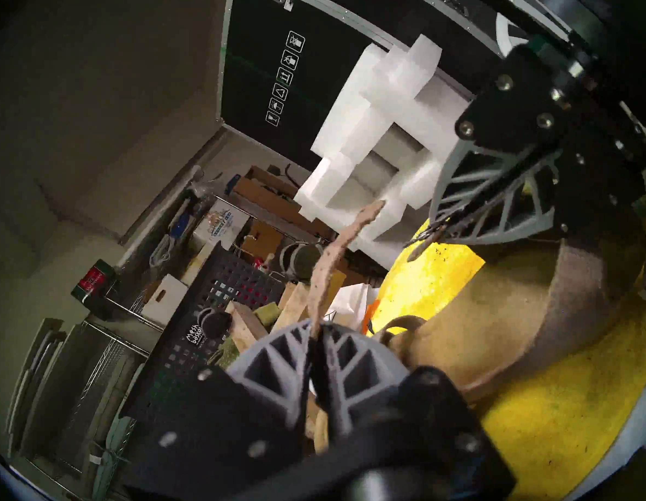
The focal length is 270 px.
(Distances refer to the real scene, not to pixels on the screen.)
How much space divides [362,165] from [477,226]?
115.7 centimetres

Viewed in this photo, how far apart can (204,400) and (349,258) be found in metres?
1.967

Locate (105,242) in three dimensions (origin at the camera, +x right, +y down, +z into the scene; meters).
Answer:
(-1.903, -0.070, 2.073)

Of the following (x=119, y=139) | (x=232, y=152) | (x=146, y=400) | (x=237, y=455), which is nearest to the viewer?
(x=237, y=455)

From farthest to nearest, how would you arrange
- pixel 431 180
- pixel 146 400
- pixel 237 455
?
pixel 431 180
pixel 146 400
pixel 237 455

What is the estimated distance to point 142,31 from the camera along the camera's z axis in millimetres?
1930

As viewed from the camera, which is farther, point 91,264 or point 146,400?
point 91,264

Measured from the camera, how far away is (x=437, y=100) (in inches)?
27.06

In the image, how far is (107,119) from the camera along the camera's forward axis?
6.865ft

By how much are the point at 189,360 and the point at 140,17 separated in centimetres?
295.5

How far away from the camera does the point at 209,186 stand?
2239mm

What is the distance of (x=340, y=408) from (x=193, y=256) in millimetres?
2326

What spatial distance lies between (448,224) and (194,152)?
10.255 feet

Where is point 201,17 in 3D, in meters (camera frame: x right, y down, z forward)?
(-1.300, -2.518, 2.378)

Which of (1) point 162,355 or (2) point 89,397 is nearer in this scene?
(1) point 162,355

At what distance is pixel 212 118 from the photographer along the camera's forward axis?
115.52 inches

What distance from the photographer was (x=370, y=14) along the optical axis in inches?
30.47

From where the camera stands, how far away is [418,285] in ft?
0.921

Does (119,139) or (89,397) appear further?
(119,139)

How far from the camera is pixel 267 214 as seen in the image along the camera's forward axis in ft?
8.882

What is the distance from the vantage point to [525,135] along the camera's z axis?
0.229ft

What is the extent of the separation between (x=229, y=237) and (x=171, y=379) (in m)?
1.699

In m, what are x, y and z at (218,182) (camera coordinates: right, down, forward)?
(-1.066, -0.700, 2.635)
